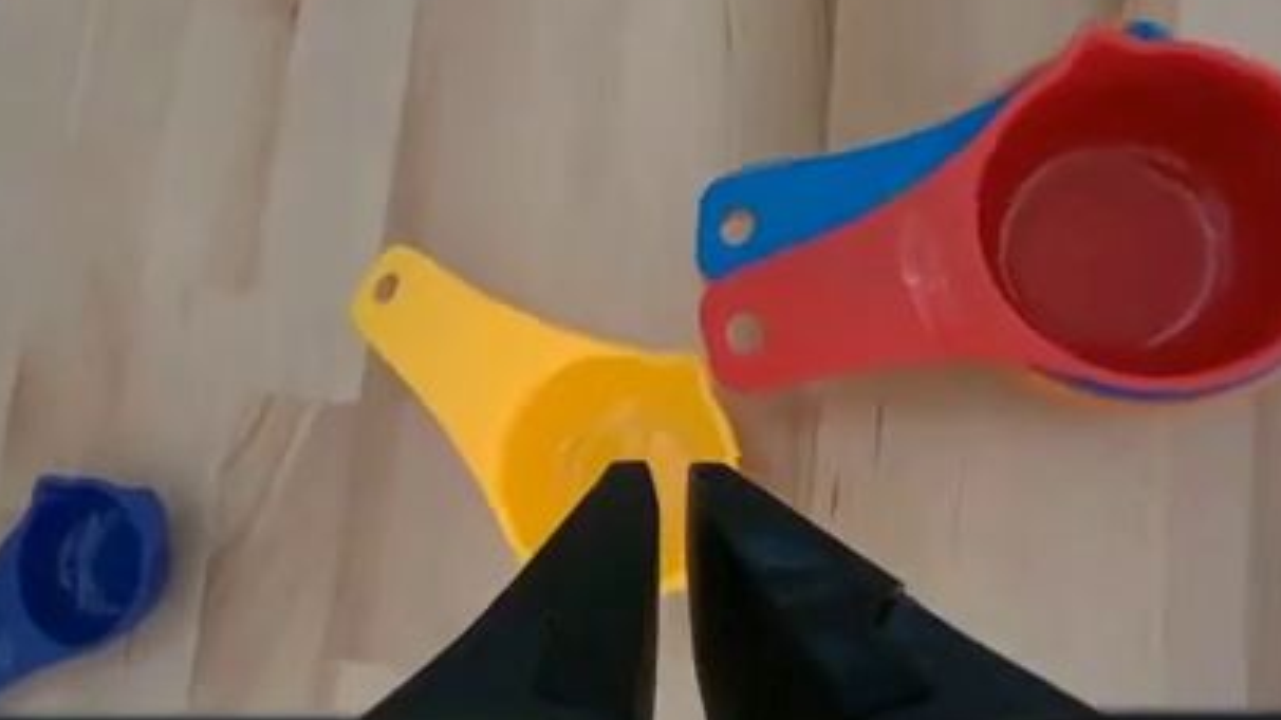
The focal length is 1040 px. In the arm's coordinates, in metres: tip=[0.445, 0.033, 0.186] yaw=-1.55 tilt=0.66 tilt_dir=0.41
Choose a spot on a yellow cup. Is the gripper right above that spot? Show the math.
Yellow cup: pixel (597, 436)
Spot straight below the gripper: (811, 550)
Offset right in the image ≈ -0.057 m
Offset up in the image ≈ 0.032 m
Image right, in the arm's axes = (cos(yaw), sin(yaw)) = (cos(-1.55), sin(-1.55)) = (0.021, -1.000)
Image up, in the arm's axes = (-sin(yaw), cos(yaw)) = (1.000, 0.021)
Move = offset right · image right + offset up · image up = -0.057 · (0.021, -1.000) + 0.032 · (1.000, 0.021) = (0.031, 0.058) m
Goal = tip + move = (0.445, 0.033) + (0.031, 0.058) = (0.476, 0.091) m
Length of the move = √(0.031² + 0.058²) = 0.066 m
Lined up (within 0.02 m)? 0.066 ≥ 0.02, so no
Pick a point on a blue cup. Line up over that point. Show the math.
Blue cup: pixel (851, 198)
Spot straight below the gripper: (811, 550)
Offset right in the image ≈ 0.017 m
Offset up in the image ≈ 0.078 m
Image right, in the arm's axes = (cos(yaw), sin(yaw)) = (cos(-1.55), sin(-1.55)) = (0.021, -1.000)
Image up, in the arm's axes = (-sin(yaw), cos(yaw)) = (1.000, 0.021)
Move = offset right · image right + offset up · image up = 0.017 · (0.021, -1.000) + 0.078 · (1.000, 0.021) = (0.078, -0.015) m
Goal = tip + move = (0.445, 0.033) + (0.078, -0.015) = (0.523, 0.018) m
Length of the move = √(0.078² + (-0.015)²) = 0.079 m
Already lined up (within 0.02 m)? 0.079 ≥ 0.02, so no
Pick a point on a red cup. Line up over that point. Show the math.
Red cup: pixel (1152, 226)
Spot straight below the gripper: (811, 550)
Offset right in the image ≈ 0.090 m
Offset up in the image ≈ 0.079 m
Image right, in the arm's axes = (cos(yaw), sin(yaw)) = (cos(-1.55), sin(-1.55)) = (0.021, -1.000)
Image up, in the arm's axes = (-sin(yaw), cos(yaw)) = (1.000, 0.021)
Move = offset right · image right + offset up · image up = 0.090 · (0.021, -1.000) + 0.079 · (1.000, 0.021) = (0.081, -0.088) m
Goal = tip + move = (0.445, 0.033) + (0.081, -0.088) = (0.526, -0.055) m
Length of the move = √(0.081² + (-0.088)²) = 0.120 m
Already lined up (within 0.02 m)? 0.120 ≥ 0.02, so no
